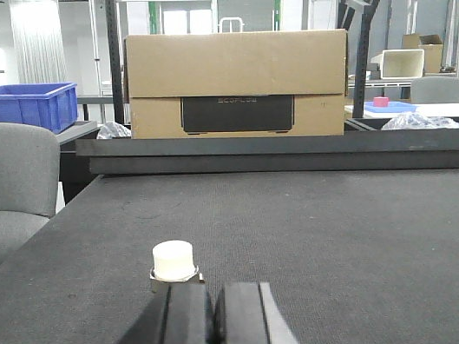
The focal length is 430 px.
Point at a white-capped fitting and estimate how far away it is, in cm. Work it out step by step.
Pixel: (174, 261)
Edges: (153, 261), (193, 261)
Size in the image = 193 - 153 = 40 px
True size: about 3.3 cm
Distance = focal length * true size / size in the image = 430 * 3.3 / 40 = 35.5 cm
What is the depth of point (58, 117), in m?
1.533
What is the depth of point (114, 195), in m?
0.797
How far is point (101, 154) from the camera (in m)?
0.886
